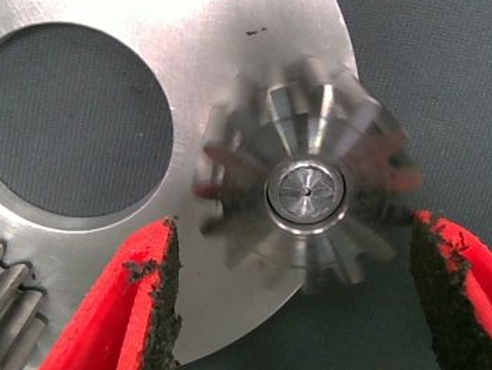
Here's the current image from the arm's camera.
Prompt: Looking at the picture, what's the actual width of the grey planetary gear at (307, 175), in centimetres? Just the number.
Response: 3.7

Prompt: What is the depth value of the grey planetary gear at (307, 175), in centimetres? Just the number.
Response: 9.3

